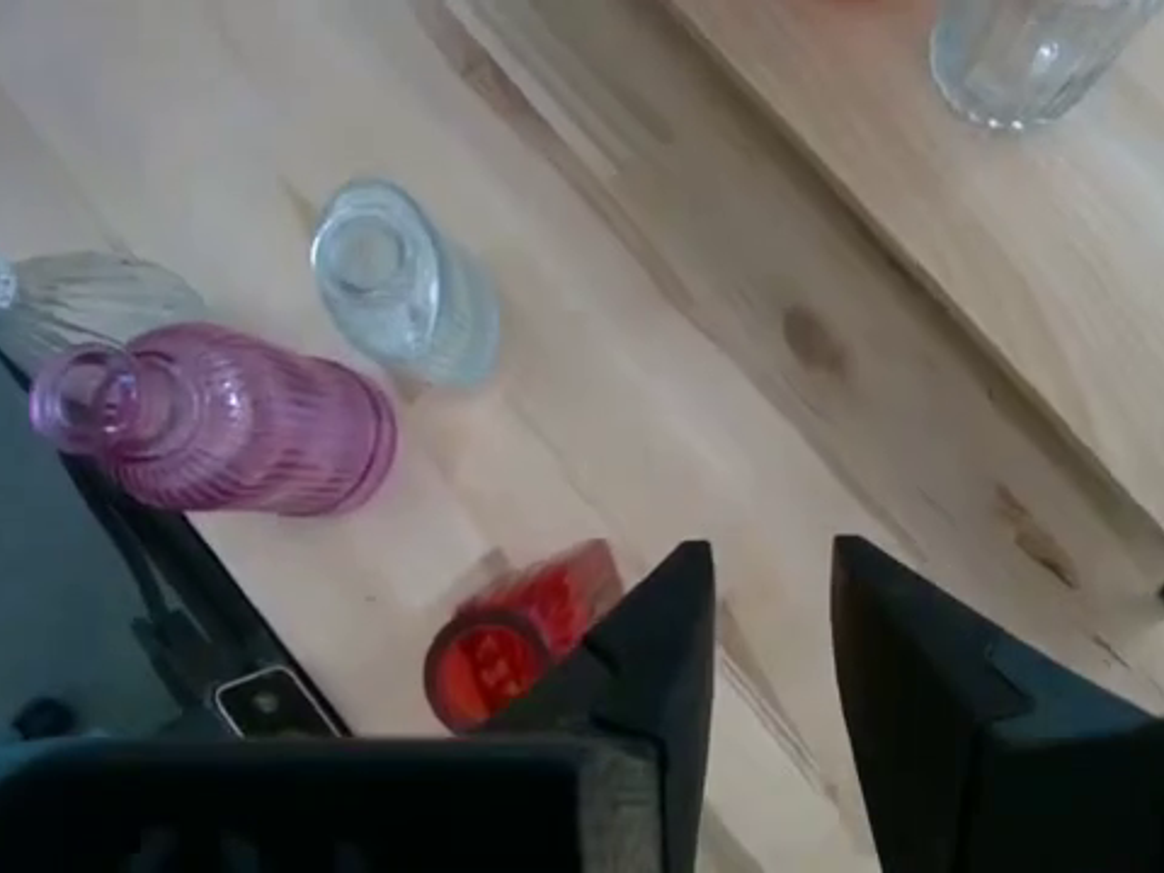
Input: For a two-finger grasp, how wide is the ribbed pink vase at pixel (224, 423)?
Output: About 5.7 centimetres.
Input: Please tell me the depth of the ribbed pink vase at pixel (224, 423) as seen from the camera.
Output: Depth: 24.0 centimetres.
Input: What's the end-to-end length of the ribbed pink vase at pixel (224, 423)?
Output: around 12.5 centimetres
